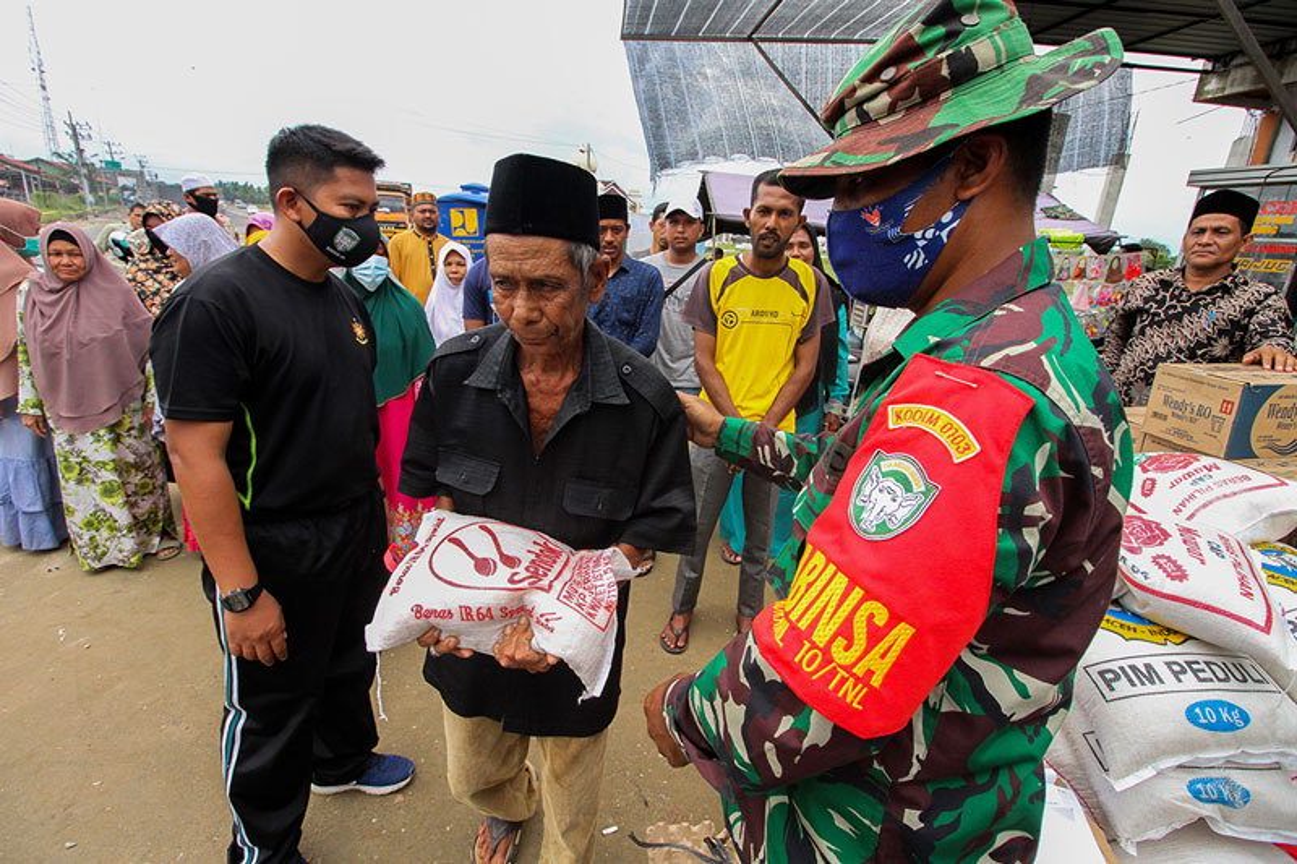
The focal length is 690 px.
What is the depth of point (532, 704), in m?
1.26
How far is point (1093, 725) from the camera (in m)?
1.18
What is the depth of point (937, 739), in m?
0.80
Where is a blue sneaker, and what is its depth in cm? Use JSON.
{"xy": [376, 777], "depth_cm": 169.8}
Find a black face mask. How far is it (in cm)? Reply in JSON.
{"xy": [342, 235], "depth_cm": 134.9}
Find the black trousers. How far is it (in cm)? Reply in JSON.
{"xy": [303, 686], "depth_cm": 137.9}
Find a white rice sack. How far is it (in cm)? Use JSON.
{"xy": [501, 592], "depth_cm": 109.1}
